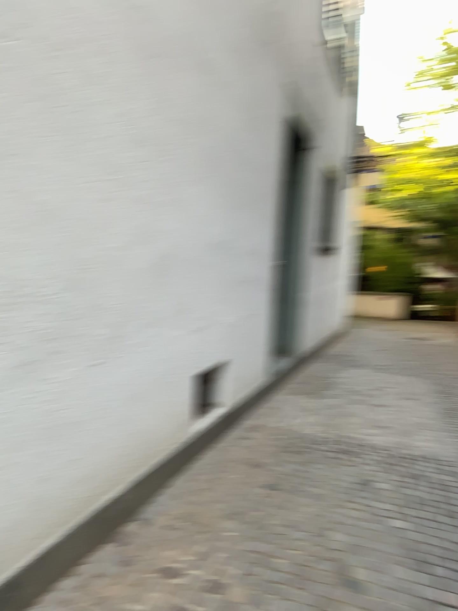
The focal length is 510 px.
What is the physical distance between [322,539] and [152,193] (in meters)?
1.83

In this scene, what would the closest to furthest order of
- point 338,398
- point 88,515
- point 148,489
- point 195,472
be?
1. point 88,515
2. point 148,489
3. point 195,472
4. point 338,398

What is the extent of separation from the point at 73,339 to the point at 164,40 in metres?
1.34

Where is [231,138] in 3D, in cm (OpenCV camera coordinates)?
(2, -89, 282)

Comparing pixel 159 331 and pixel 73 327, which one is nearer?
pixel 73 327

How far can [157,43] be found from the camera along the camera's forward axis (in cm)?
219

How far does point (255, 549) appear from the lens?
234cm

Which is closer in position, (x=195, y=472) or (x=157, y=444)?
(x=157, y=444)

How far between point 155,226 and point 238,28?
4.44ft

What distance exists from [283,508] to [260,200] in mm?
1907

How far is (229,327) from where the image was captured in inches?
121

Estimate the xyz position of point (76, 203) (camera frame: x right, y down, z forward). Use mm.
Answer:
(-597, -377, 2004)

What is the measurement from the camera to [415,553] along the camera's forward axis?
2463mm

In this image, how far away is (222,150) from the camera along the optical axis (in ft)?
8.93

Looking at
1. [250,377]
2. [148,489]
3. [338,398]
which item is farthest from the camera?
[338,398]

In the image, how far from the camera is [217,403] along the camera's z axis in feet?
9.98

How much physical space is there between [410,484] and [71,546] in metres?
2.18

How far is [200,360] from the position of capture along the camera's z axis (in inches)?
107

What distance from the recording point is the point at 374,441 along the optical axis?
3.98 m

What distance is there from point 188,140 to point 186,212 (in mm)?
334

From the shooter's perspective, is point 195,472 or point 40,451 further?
point 195,472

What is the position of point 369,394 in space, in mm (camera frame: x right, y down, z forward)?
(1335, 895, 4801)

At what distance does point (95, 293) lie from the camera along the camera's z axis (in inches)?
82.8
